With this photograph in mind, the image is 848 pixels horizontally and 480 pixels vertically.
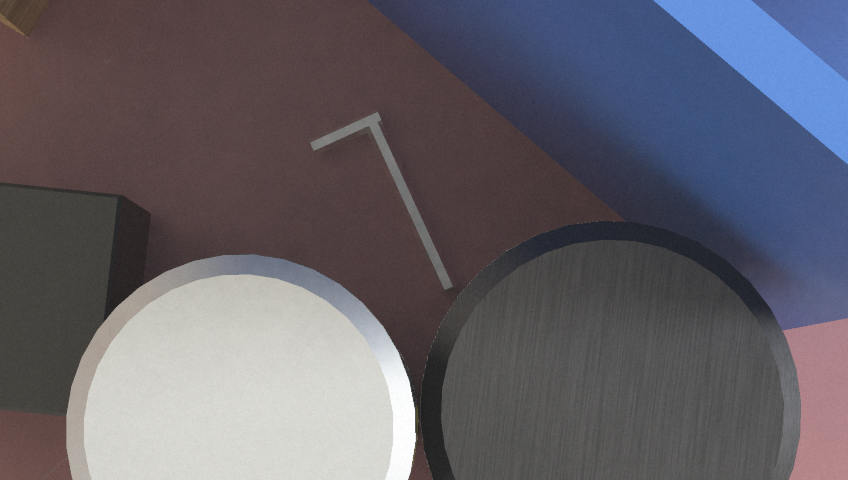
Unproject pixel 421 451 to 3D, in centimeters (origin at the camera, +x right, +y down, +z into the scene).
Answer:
(-0.1, 5.1, 52.1)

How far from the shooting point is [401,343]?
52.3 centimetres

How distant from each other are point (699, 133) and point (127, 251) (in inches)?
6.82

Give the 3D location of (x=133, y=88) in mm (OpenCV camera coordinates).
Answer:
(-72, -37, 528)

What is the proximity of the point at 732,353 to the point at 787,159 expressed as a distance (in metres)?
0.089

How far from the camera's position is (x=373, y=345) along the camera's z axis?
401 millimetres

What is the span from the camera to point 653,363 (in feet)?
1.353

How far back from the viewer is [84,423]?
40.0 centimetres

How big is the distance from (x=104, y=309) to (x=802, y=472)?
174 mm

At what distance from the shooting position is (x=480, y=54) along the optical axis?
468 mm

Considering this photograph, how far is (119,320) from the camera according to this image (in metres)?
0.403

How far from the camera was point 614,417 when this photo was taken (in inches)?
16.21

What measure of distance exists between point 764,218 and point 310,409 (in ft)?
0.298

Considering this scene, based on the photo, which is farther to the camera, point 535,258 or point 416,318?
point 416,318

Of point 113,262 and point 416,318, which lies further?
point 416,318

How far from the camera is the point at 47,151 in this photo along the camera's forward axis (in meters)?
0.527

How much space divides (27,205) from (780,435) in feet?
0.574

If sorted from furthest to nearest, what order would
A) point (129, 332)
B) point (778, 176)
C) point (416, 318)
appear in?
point (416, 318)
point (129, 332)
point (778, 176)

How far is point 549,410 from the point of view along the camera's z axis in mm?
412

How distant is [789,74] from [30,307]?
22.2cm

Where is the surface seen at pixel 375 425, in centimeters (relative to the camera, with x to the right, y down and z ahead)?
(-0.9, 3.5, 40.0)

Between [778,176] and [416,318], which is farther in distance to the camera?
[416,318]

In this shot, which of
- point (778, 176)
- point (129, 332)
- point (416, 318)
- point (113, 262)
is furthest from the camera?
point (416, 318)
